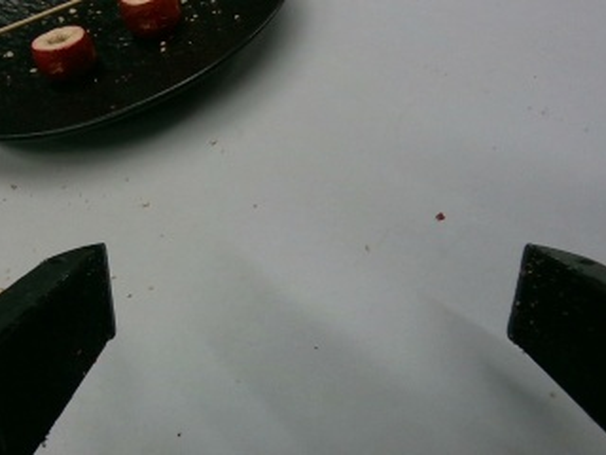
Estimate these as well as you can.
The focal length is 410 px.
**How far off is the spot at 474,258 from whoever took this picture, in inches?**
The spot at 474,258 sits about 5.1 in away.

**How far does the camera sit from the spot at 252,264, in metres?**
I'd say 0.138 m.

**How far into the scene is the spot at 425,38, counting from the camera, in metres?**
0.198 m or so.

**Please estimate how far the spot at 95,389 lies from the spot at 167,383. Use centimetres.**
The distance is about 2.3 cm.

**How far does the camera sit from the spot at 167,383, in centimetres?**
11.7 cm, roughly.

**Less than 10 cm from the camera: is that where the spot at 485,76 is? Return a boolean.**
false

